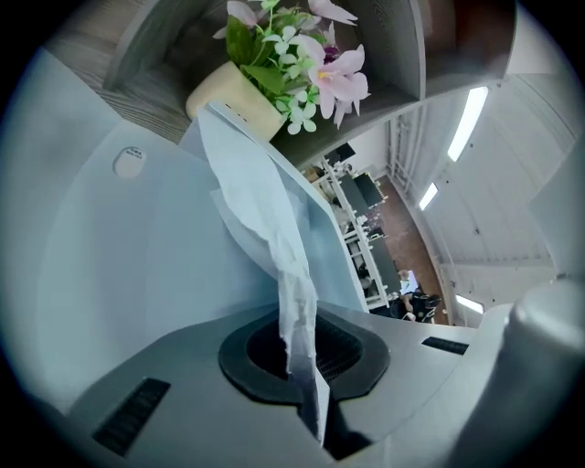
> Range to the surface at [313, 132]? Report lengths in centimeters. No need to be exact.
18 centimeters.
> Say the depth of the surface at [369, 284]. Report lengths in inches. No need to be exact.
88 inches.
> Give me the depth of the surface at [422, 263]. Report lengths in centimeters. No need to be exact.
340 centimeters.
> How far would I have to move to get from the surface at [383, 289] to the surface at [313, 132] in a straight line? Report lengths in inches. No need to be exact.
85 inches.
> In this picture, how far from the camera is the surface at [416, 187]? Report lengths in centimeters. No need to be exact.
321 centimeters.
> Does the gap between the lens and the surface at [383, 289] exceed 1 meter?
Yes.
